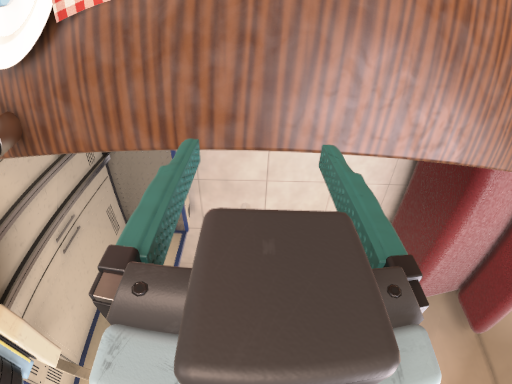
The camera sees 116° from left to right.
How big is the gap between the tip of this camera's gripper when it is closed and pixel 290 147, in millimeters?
190

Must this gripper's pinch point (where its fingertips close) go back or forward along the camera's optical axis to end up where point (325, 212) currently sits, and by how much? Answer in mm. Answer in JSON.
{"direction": "back", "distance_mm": 115}

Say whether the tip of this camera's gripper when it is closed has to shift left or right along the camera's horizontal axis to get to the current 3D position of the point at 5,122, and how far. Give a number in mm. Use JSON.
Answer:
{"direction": "left", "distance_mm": 418}

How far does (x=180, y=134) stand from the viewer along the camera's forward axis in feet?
1.091

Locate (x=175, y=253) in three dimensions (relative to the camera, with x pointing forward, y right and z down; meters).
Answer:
(1.144, -0.384, 0.293)

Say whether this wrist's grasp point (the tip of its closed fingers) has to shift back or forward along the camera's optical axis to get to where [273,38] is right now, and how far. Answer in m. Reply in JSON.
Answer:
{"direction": "forward", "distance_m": 0.093}

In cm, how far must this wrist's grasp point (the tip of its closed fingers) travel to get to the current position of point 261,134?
17.6

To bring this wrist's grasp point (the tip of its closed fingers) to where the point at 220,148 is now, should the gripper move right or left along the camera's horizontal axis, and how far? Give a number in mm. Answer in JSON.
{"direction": "left", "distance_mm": 53}

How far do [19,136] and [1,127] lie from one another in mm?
50

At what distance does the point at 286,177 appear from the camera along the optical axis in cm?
127.3

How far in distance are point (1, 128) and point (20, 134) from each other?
0.166 ft

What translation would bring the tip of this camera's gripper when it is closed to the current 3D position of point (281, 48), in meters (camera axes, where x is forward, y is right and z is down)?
(0.100, 0.027, -0.144)

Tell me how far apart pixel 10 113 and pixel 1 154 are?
0.074 m

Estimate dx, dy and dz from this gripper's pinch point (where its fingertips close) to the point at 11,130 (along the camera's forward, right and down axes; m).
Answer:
(0.108, -0.413, -0.077)

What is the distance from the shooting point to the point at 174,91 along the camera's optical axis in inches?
11.65

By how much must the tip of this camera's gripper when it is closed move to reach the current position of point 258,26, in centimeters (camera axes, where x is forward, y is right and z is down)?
(8.4, 0.0, -16.5)

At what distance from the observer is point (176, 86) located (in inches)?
11.50

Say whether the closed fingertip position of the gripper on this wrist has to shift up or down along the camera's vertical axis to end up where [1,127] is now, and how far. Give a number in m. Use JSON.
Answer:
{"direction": "up", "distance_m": 0.078}

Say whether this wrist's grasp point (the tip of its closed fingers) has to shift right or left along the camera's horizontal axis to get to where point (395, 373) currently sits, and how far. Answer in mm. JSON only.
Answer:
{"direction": "right", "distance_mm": 27}

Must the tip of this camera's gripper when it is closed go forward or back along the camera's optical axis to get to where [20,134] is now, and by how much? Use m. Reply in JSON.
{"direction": "forward", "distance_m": 0.136}
